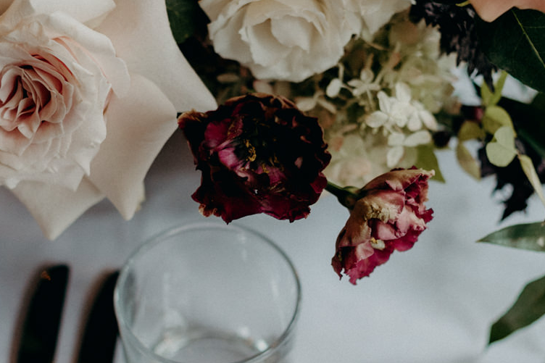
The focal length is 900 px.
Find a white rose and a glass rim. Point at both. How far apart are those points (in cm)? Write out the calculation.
White rose: pixel (56, 77), depth ≈ 31.0 cm
Glass rim: pixel (191, 230), depth ≈ 43.5 cm
Gap across the image ≈ 7.0 cm
Depth gap = 43.5 - 31.0 = 12.5 cm
Distance = sqrt(gap across the image^2 + depth gap^2) = sqrt(7.0^2 + 12.5^2) = 14.3 cm
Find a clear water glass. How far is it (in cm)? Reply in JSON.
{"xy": [208, 341], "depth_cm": 45.7}
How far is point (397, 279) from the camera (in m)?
0.47
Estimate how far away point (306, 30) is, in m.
0.35
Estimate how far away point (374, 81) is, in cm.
39.1
